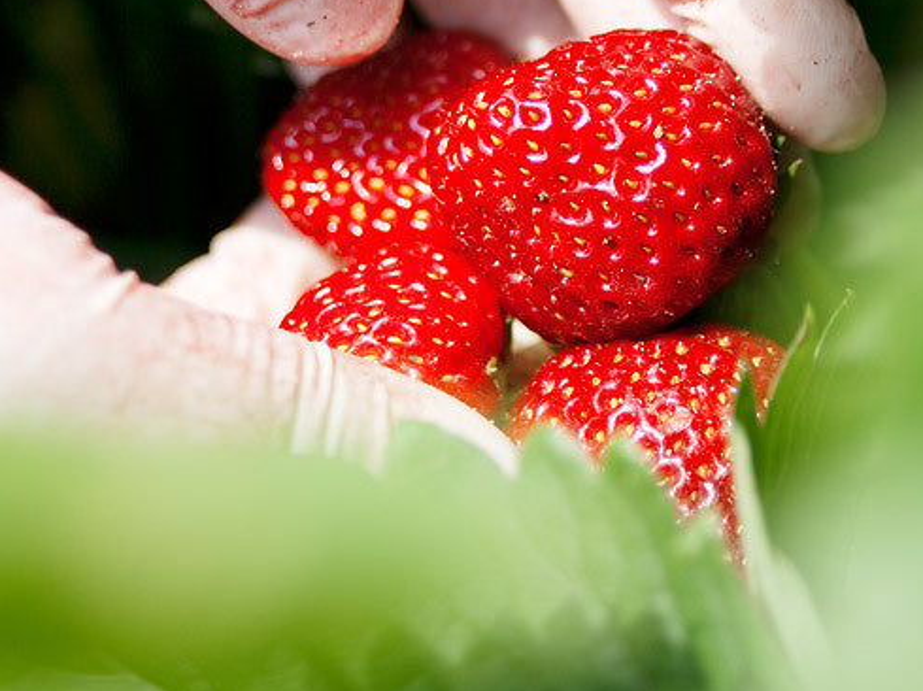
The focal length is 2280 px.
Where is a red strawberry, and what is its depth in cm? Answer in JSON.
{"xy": [606, 182], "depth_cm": 21.4}
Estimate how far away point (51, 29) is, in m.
0.260
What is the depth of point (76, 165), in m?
0.259
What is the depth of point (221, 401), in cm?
19.1
